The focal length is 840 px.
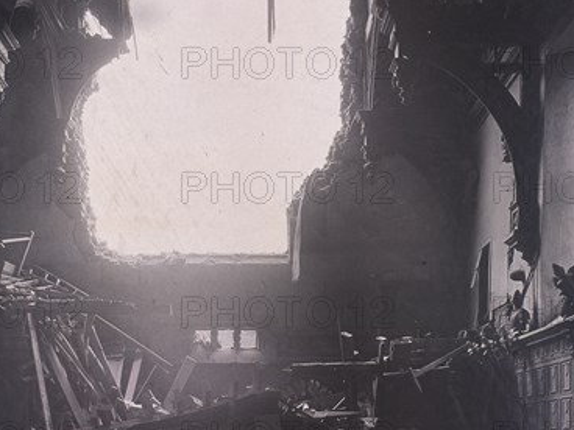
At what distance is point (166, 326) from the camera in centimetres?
612

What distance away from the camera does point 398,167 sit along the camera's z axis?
20.5 ft

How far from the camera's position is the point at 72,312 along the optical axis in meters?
6.12

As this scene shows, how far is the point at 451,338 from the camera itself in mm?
5999

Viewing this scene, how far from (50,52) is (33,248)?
1490 mm

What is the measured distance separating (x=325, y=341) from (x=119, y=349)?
4.97ft

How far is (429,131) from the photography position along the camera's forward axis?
680cm

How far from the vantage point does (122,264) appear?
614 centimetres

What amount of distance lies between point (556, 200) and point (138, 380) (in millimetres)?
3369

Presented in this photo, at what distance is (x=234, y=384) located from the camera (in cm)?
643

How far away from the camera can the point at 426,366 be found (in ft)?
19.7

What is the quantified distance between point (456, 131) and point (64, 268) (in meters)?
3.25

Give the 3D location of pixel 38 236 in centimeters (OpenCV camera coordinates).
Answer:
(-176, 15, 608)

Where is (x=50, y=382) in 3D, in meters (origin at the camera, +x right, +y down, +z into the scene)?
(-1.68, 1.19, 6.05)

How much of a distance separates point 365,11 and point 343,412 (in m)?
3.07

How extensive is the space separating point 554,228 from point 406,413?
5.56 feet

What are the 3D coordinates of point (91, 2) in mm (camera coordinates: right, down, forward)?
(-1509, -1645, 6631)

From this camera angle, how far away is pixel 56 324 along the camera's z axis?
6.06 metres
